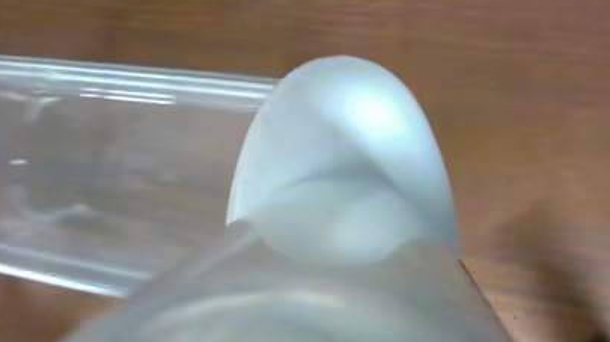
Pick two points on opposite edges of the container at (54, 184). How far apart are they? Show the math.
True size ≈ 18.4 cm
Opposite edges: (57, 284), (80, 62)
Size in pixels = sqrt((80 - 57)^2 + (284 - 62)^2) = 223 px
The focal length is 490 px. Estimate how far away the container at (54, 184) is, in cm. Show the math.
Distance = focal length * true size / size in pixels = 490 * 18.4 / 223 = 40.4 cm
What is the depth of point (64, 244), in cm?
39.9
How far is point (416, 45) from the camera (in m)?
0.357
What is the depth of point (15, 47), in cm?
43.6
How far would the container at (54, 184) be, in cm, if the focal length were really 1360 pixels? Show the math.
Distance = focal length * true size / size in pixels = 1360 * 18.4 / 223 = 112.2 cm
